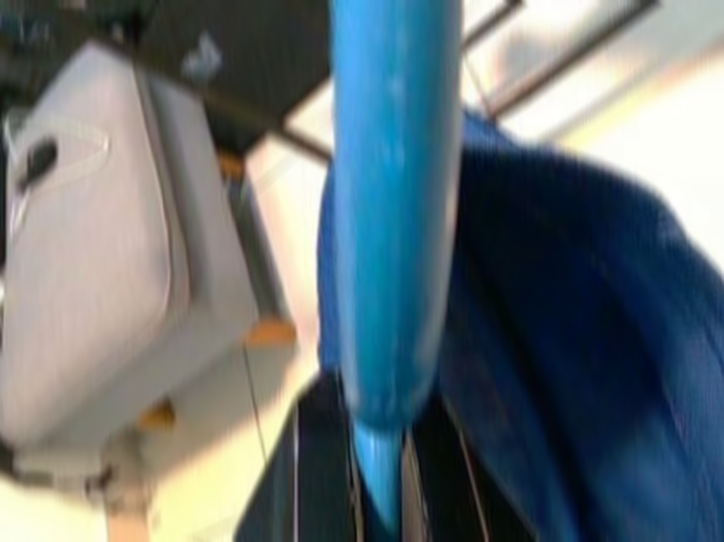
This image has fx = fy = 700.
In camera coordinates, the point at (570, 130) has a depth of 93 cm.
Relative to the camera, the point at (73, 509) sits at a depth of 122 cm.
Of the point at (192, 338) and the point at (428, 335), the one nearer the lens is the point at (428, 335).
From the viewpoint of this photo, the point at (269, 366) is 118 cm away.
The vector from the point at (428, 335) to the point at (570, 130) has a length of 91 cm.
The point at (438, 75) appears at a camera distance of 6 cm.
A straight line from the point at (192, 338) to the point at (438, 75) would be 91 cm long.
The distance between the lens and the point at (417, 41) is 6 cm.
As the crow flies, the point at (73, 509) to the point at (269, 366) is 46 cm.
